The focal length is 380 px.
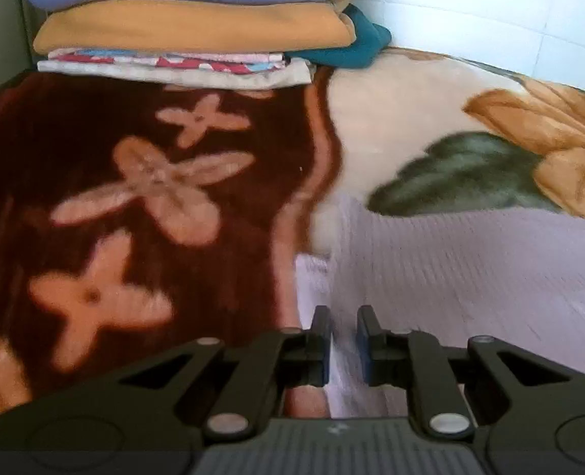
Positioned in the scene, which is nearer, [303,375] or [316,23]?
[303,375]

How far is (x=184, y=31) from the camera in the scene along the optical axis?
1.300 feet

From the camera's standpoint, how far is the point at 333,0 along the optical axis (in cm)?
41.4

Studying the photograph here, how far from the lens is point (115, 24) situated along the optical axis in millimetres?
394

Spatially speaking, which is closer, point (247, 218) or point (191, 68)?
point (247, 218)

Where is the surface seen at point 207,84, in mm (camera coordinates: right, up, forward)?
(-107, 182, 424)

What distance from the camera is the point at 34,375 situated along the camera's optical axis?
0.166 meters

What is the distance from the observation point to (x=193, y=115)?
0.388m

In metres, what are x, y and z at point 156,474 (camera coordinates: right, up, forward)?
(-0.022, -0.037, 0.048)

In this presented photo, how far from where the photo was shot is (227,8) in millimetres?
387

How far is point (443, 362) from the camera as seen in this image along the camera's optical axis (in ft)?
0.265

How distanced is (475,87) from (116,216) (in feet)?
1.536

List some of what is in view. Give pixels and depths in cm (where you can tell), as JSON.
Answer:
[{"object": "lilac ribbed garment", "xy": [538, 297]}, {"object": "flowered blanket", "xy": [130, 195], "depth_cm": 27.7}]

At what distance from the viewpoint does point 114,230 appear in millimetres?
249

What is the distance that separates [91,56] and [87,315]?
14.98 inches

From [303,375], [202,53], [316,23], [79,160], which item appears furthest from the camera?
[202,53]

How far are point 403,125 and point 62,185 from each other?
0.349 metres

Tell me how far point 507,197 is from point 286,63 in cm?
29.8
